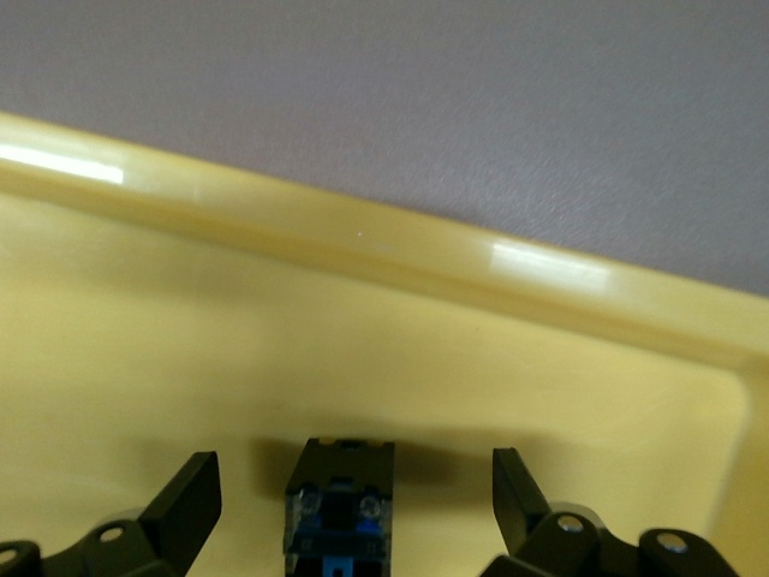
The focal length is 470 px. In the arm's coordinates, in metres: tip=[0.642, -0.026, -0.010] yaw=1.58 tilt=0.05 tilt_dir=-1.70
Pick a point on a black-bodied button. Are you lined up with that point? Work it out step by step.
Black-bodied button: pixel (339, 503)
Where the gripper would land: (356, 459)
Gap right in the picture ~ -0.001 m
Gap up in the picture ~ 0.007 m (as if seen from straight overhead; perspective puts the point's pixel below the landing spot)
Picture right, in the arm's axes = (cos(yaw), sin(yaw)) = (cos(1.58), sin(1.58)) = (-0.009, 1.000)
Picture up, in the arm's axes = (-sin(yaw), cos(yaw)) = (-1.000, -0.009)
Move = gap right * picture right + gap up * picture up = -0.001 * (-0.009, 1.000) + 0.007 * (-1.000, -0.009) = (-0.007, -0.001) m
Goal = tip + move = (0.642, -0.026) + (-0.007, -0.001) = (0.635, -0.027) m
Length of the move = sqrt((-0.007)**2 + (-0.001)**2) = 0.007 m
Lined up (within 0.02 m)? 0.007 < 0.02, so yes
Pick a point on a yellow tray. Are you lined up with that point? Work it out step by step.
Yellow tray: pixel (361, 248)
Where the gripper would land: (356, 459)
Gap right in the picture ~ 0.006 m
Gap up in the picture ~ 0.075 m
Picture right, in the arm's axes = (cos(yaw), sin(yaw)) = (cos(1.58), sin(1.58)) = (-0.009, 1.000)
Picture up, in the arm's axes = (-sin(yaw), cos(yaw)) = (-1.000, -0.009)
Move = gap right * picture right + gap up * picture up = 0.006 * (-0.009, 1.000) + 0.075 * (-1.000, -0.009) = (-0.075, 0.005) m
Goal = tip + move = (0.642, -0.026) + (-0.075, 0.005) = (0.567, -0.021) m
Length of the move = sqrt((-0.075)**2 + 0.005**2) = 0.075 m
Lined up (within 0.02 m)? 0.075 >= 0.02, so no
